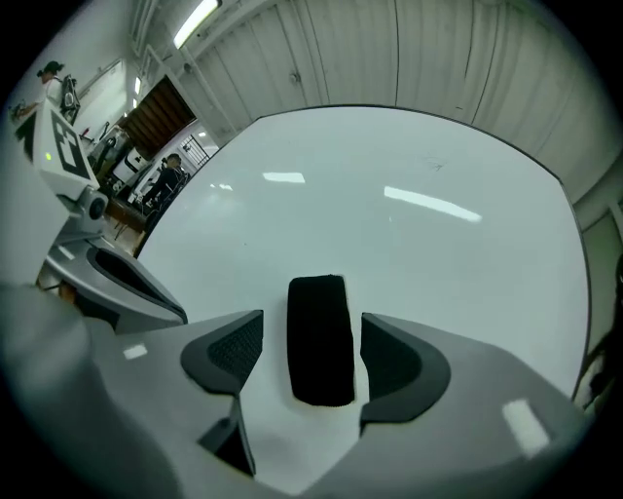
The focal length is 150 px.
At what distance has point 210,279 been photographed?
0.220 m

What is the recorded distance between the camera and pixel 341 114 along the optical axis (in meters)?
0.342

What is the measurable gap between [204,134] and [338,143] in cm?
429.7

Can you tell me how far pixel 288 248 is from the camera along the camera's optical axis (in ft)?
0.660

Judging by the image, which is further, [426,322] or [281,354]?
[281,354]

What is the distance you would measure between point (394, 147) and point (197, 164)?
4460 millimetres

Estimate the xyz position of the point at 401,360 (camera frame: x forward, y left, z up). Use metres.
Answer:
(0.046, -0.037, -0.047)

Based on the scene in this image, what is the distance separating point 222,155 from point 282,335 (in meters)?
0.622

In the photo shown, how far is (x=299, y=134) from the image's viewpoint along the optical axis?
34.5 centimetres

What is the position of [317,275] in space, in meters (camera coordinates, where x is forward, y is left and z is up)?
(0.173, -0.006, -0.034)

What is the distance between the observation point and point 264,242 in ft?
0.714

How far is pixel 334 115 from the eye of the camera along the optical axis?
1.143 feet

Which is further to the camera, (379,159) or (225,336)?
(379,159)

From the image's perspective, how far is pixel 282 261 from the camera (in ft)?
0.639

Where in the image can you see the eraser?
(320, 341)

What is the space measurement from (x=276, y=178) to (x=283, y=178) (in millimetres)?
17

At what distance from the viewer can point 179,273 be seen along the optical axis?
25.4 centimetres

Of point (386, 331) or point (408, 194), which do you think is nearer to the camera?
point (386, 331)
